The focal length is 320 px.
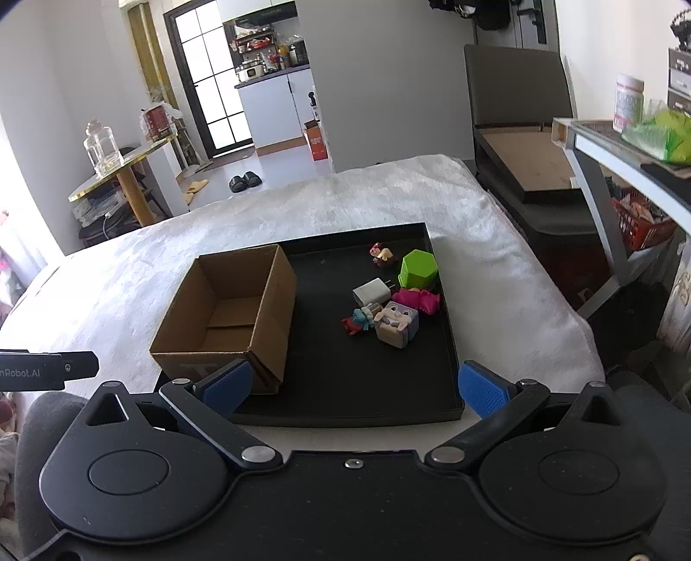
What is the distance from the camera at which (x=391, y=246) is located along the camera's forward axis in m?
0.546

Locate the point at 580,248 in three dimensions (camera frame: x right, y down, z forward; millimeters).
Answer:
(475, -75, 553)

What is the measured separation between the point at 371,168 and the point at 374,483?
2.801 feet

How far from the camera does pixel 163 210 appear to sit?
171.7 cm

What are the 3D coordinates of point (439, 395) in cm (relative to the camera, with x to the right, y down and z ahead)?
(9.5, 12.3, 33.4)

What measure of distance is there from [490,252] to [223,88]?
3.220 meters

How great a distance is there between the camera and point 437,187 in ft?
2.229

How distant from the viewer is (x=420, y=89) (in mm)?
1436

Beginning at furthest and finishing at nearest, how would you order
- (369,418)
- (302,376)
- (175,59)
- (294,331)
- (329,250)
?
(175,59)
(329,250)
(294,331)
(302,376)
(369,418)

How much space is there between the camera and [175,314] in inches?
15.39

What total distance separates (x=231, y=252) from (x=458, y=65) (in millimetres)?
1586

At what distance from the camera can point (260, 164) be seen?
2505 millimetres

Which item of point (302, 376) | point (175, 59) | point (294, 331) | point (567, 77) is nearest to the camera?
point (302, 376)

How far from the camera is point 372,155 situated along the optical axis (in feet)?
5.531

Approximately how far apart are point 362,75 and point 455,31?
0.560 meters

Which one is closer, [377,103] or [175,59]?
[377,103]

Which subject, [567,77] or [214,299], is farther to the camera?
[567,77]

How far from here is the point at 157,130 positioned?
0.992 m

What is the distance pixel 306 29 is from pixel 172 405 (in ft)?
5.625

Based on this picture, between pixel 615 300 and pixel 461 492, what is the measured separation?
0.786 metres

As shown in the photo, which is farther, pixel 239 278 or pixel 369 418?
pixel 239 278

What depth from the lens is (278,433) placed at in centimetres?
32.7

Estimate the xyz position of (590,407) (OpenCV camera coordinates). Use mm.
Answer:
(65, 34, 66)
